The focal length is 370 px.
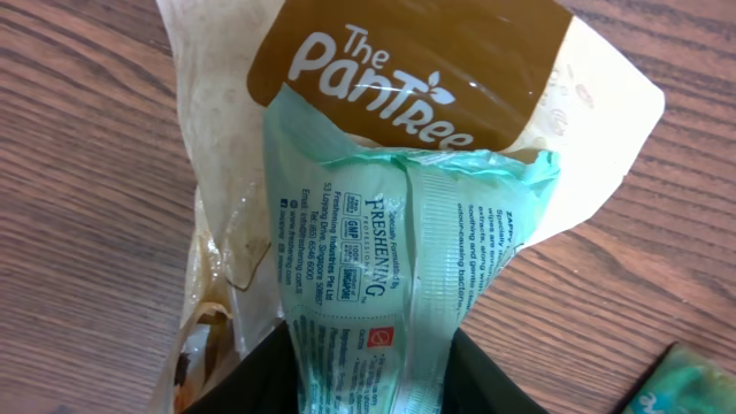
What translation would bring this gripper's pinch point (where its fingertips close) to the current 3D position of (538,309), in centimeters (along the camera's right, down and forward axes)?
(7.9, 1.3, 7.5)

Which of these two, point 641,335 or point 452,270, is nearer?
point 452,270

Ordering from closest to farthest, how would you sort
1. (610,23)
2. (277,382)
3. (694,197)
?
(277,382) → (610,23) → (694,197)

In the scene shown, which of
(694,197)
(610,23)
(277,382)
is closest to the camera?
(277,382)

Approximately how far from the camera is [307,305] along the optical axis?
0.255 feet

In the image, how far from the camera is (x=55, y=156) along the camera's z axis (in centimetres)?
13.9

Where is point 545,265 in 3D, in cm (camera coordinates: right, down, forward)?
(7.8, 2.5, 16.5)

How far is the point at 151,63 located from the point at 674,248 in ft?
0.752

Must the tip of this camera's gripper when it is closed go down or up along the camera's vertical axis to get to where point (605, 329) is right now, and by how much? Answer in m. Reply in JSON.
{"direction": "down", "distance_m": 0.024}

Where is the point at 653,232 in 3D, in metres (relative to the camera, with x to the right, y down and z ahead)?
(0.126, 0.011, 0.164)

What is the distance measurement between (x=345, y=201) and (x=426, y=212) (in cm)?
1.7

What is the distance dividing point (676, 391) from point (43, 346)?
284 mm

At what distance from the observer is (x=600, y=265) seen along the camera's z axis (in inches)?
6.55

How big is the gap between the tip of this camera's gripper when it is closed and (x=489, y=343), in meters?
0.101

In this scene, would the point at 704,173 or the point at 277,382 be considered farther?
the point at 704,173

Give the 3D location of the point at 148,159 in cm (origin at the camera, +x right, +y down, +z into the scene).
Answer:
(-8.4, -1.8, 14.1)

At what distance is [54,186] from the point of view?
5.58 inches

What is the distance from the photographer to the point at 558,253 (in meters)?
0.163

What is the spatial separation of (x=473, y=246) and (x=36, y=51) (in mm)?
160

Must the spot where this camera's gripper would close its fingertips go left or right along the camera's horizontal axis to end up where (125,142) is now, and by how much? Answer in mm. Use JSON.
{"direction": "left", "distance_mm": 90}

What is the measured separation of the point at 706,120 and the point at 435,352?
0.519ft

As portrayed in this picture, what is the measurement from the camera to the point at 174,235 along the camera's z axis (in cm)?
15.0

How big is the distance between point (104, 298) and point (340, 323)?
13.2 cm

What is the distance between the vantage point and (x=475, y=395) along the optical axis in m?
0.063

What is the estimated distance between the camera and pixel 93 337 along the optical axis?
0.525 feet

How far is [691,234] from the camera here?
165mm

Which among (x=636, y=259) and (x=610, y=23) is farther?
(x=636, y=259)
